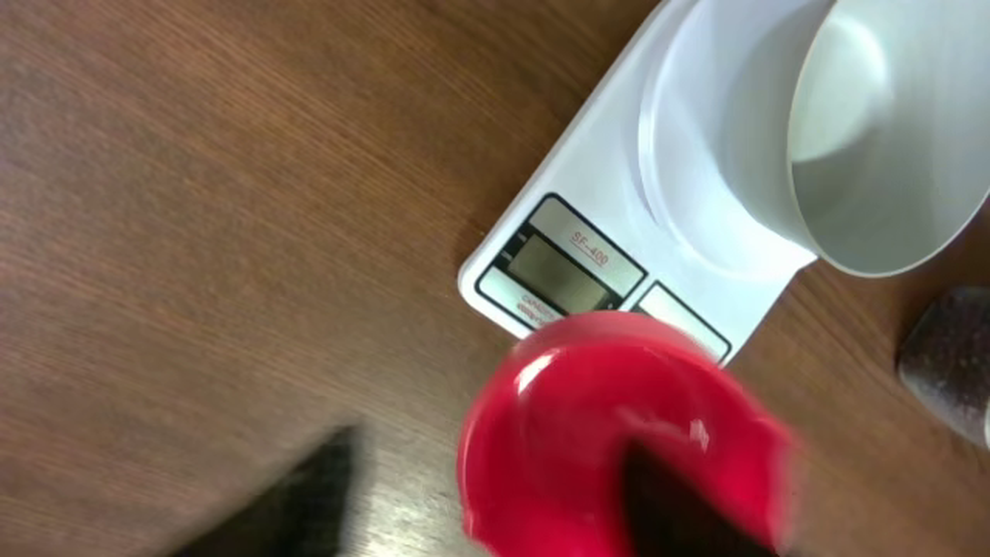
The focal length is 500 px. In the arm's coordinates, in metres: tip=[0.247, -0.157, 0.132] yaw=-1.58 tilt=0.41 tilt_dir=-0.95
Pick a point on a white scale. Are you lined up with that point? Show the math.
White scale: at (607, 240)
Going straight down, the gripper lands at: (389, 287)
Offset right in the image ≈ 0.097 m
Offset up in the image ≈ 0.021 m
Image right, in the arm's axes = (cos(yaw), sin(yaw)) = (cos(-1.58), sin(-1.58)) = (-0.009, -1.000)
Image up, in the arm's axes = (-sin(yaw), cos(yaw)) = (1.000, -0.009)
Move = offset right × image right + offset up × image up = 0.097 × (-0.009, -1.000) + 0.021 × (1.000, -0.009) = (0.020, -0.097) m
New position = tip + move = (0.247, -0.157) + (0.020, -0.097) = (0.267, -0.254) m
Distance to move = √(0.020² + (-0.097)²) = 0.099 m
Lined up (within 0.02 m)? 0.099 ≥ 0.02, so no
